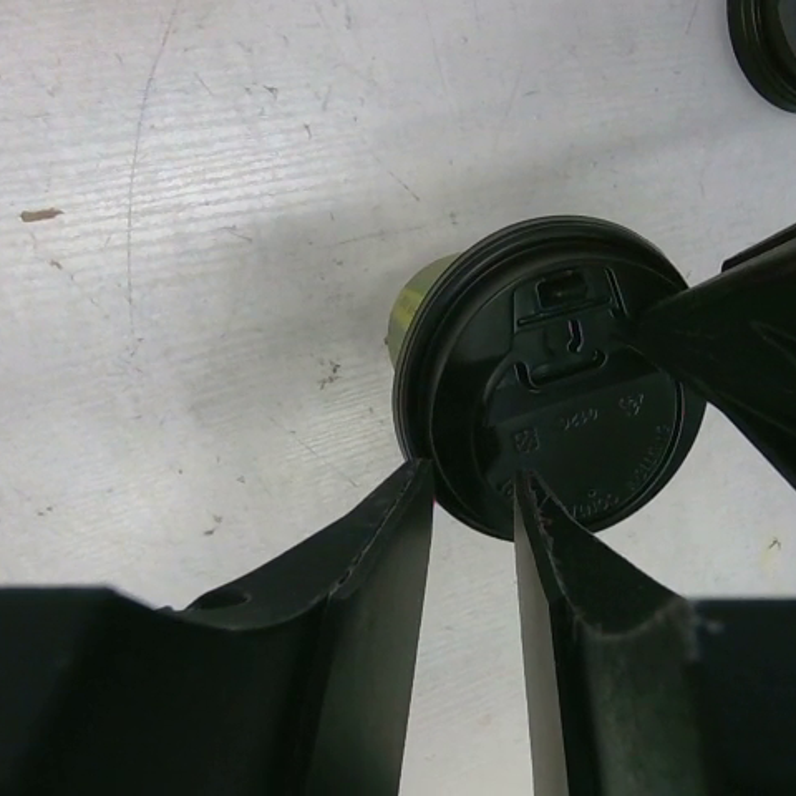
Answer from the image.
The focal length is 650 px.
Pushing the takeout coffee rightward: does that bring it nearer the image centre? Return JSON.
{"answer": "no"}
If someone blew on the takeout coffee from the side facing the middle of the photo, which way would it drift in the image, right or left? Return JSON.
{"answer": "right"}
